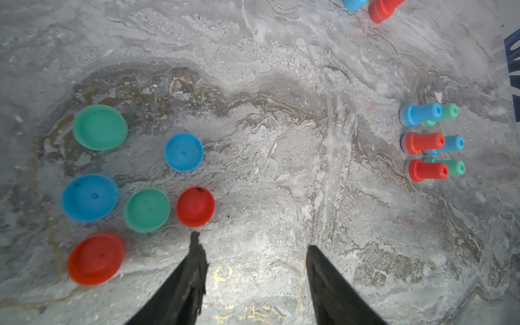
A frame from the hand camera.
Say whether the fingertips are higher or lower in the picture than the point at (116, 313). higher
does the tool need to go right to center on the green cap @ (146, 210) nope
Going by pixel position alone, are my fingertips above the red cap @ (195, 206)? nope
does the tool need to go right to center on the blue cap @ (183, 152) nope
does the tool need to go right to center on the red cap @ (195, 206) nope
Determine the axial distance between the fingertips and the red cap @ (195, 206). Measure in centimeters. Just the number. 4.0
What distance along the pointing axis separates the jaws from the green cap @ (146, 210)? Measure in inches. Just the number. 1.2
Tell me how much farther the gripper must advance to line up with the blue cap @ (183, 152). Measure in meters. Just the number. 0.056
